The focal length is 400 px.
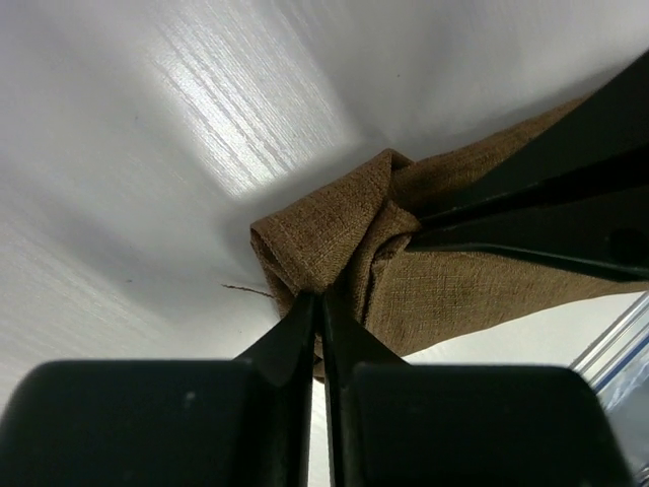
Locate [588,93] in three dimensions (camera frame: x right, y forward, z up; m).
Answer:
(0.126, 0.188, 0.072)

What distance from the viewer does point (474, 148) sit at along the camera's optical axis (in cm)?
15.9

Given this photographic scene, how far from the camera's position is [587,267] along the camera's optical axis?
0.101 metres

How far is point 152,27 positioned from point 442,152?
0.114 metres

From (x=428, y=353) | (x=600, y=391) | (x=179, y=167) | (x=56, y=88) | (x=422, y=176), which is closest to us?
(x=56, y=88)

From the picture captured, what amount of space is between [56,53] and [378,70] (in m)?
0.096

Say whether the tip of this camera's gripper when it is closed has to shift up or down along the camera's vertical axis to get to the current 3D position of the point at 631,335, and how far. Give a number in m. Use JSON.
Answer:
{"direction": "down", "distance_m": 0.059}

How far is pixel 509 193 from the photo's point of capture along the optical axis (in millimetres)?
107

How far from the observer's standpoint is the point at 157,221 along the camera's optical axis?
0.418 ft

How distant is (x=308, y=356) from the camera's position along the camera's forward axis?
0.083 meters

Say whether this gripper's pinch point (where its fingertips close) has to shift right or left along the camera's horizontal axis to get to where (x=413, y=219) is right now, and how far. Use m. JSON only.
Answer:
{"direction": "right", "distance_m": 0.034}

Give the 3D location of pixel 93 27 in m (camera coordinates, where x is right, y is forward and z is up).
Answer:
(-0.059, 0.100, 0.055)

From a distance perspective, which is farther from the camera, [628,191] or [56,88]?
[56,88]

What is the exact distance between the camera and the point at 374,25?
13.1 cm

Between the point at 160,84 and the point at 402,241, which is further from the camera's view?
the point at 402,241

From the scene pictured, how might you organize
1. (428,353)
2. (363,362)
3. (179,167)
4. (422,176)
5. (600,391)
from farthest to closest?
(600,391)
(428,353)
(422,176)
(179,167)
(363,362)

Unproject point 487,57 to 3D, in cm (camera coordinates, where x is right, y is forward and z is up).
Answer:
(6.4, 15.6, 7.4)

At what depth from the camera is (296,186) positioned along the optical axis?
0.471 ft

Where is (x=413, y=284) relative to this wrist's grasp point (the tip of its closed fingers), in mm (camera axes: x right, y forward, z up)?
(40, 16, 2)

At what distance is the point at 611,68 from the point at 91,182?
229 millimetres

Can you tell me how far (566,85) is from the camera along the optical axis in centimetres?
18.1

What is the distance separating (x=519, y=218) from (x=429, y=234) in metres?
0.034

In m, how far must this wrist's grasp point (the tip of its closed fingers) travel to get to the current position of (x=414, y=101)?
0.081

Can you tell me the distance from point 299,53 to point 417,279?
0.097 meters

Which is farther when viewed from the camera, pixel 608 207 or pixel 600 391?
pixel 600 391

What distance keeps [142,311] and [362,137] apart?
0.100 metres

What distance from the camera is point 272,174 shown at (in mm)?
138
